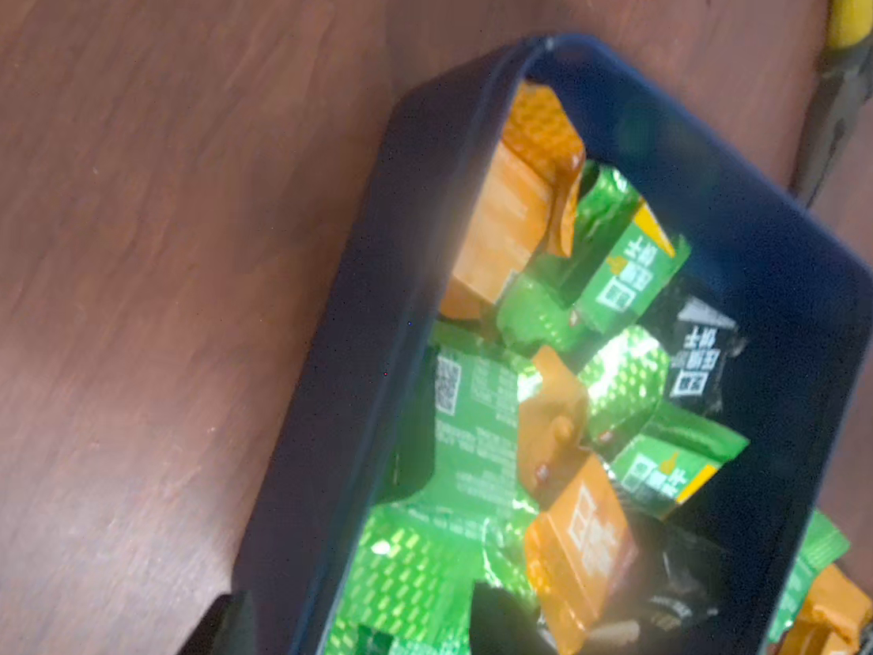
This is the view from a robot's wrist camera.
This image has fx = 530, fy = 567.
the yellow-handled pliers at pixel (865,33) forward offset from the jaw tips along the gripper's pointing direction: 8.1in
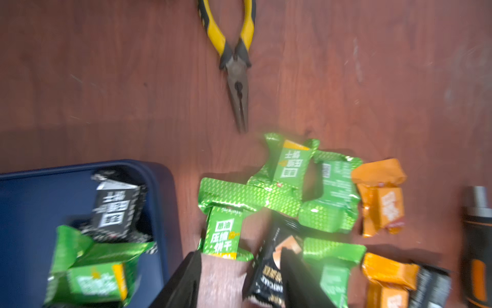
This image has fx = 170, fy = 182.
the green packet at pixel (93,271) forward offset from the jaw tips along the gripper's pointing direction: 0.9in
